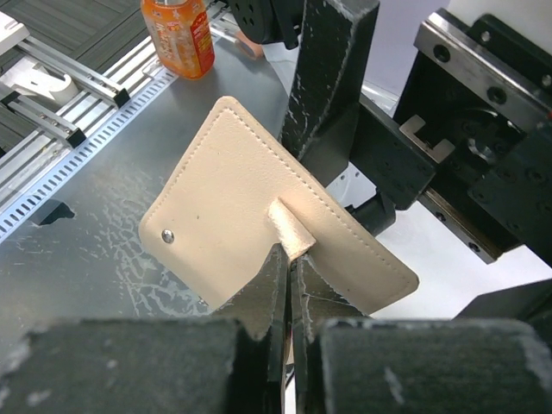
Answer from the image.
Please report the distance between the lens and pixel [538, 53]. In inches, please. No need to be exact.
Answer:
4 inches
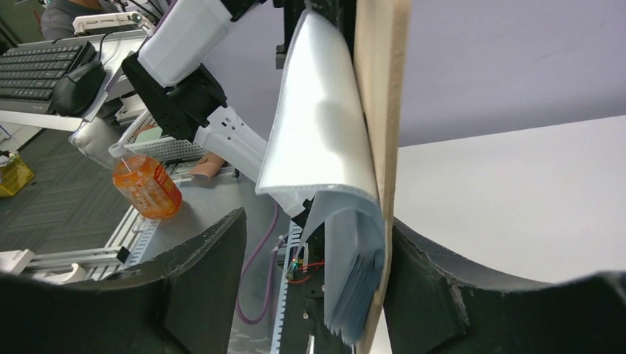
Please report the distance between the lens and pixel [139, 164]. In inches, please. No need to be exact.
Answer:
27 inches
